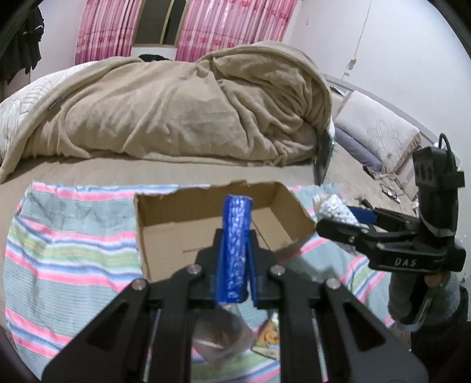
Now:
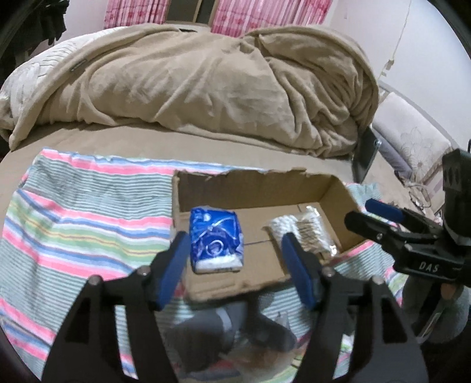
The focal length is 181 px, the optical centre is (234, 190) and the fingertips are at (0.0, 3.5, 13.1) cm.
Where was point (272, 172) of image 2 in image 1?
[213, 187]
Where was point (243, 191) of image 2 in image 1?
[192, 205]
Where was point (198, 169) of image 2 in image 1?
[156, 191]
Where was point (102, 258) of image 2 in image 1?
[88, 268]
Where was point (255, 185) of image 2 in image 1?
[201, 199]
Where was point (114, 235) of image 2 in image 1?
[96, 250]
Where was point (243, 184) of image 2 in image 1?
[190, 199]
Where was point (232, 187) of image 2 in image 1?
[182, 203]
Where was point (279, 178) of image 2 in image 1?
[221, 191]
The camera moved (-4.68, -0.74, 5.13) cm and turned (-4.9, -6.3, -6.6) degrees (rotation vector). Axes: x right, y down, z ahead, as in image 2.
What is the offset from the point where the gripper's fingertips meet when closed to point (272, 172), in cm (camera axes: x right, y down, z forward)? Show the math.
In image 1: (213, 187)
Lens distortion: small
With the camera's turn undone = (213, 187) rotated by (4.9, 6.3, 6.6) degrees = (234, 170)
Parallax in x = 234 − 272 = -38 px
Pixels from centre = 234 − 234 = 0 px
Depth = (focal length × move right − pixels from centre × move ahead) / parallax = (181 × (-4.68) − 0 × 5.13) / (-38) = (-847.08 − 0) / (-38) = -847.08 / (-38) = 22.3 cm
Right of the camera = (x − centre x) × depth / focal length = (272 − 234) × 22.3 / 181 = 4.7 cm
Down from the camera = (y − centre y) × depth / focal length = (172 − 190) × 22.3 / 181 = -2.2 cm
From the fingertips = (right, down, depth) − fingertips = (4.7, -2.2, 22.3) − (0.0, 3.5, 13.1) = (4.7, -5.7, 9.2) cm
Is that point where the fingertips would close? no
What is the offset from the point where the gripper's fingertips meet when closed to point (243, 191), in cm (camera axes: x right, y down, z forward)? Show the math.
In image 1: (192, 205)
Lens distortion: small
With the camera's turn undone = (192, 205) rotated by (4.9, 6.3, 6.6) degrees = (212, 186)
Parallax in x = 212 − 243 = -31 px
Pixels from centre = 212 − 234 = -22 px
Depth = (focal length × move right − pixels from centre × move ahead) / parallax = (181 × (-4.68) − (-22) × 5.13) / (-31) = (-847.08 − (-112.86)) / (-31) = -734.22 / (-31) = 23.7 cm
Right of the camera = (x − centre x) × depth / focal length = (243 − 234) × 23.7 / 181 = 1.2 cm
Down from the camera = (y − centre y) × depth / focal length = (191 − 190) × 23.7 / 181 = 0.1 cm
From the fingertips = (right, down, depth) − fingertips = (1.2, 0.1, 23.7) − (0.0, 3.5, 13.1) = (1.2, -3.4, 10.6) cm
Is that point where the fingertips would close? no
